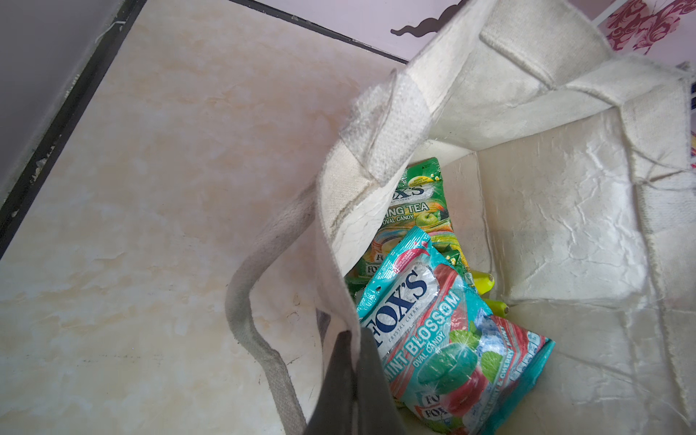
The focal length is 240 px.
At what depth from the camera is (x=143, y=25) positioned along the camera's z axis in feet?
1.19

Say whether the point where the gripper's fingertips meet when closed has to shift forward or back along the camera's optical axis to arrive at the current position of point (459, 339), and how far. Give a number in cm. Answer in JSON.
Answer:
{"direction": "forward", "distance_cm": 10.7}

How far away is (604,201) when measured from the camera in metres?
0.19

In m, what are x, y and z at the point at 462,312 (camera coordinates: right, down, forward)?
(0.093, 0.083, 0.205)

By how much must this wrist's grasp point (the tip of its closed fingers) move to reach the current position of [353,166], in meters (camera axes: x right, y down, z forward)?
(0.001, -0.067, 0.007)

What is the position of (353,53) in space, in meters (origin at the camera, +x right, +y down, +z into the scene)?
(0.002, -0.283, 0.481)

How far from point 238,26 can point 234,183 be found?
277 millimetres

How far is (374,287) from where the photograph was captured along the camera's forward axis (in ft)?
0.74

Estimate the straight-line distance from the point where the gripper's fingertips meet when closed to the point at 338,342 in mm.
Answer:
13

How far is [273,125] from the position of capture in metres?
0.38

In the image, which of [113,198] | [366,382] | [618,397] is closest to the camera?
[366,382]

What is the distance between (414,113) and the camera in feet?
0.33

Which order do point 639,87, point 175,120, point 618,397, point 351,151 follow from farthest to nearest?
point 175,120 → point 618,397 → point 639,87 → point 351,151

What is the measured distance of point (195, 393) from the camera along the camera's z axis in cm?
24.9

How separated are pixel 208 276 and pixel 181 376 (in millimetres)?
93

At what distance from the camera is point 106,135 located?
11.78 inches

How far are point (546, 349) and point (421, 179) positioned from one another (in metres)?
0.20

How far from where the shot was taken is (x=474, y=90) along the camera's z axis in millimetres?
156

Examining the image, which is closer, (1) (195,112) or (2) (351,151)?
(2) (351,151)

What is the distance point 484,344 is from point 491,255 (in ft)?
0.36

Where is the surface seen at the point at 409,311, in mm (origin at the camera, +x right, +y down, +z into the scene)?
(49, 84, 210)

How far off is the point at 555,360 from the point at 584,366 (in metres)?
0.02

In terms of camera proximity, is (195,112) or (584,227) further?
(195,112)

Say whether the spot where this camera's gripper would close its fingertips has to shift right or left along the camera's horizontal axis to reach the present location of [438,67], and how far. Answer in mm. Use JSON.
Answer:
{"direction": "right", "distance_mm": 37}

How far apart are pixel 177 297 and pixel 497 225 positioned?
1.193ft

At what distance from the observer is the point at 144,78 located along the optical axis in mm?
337
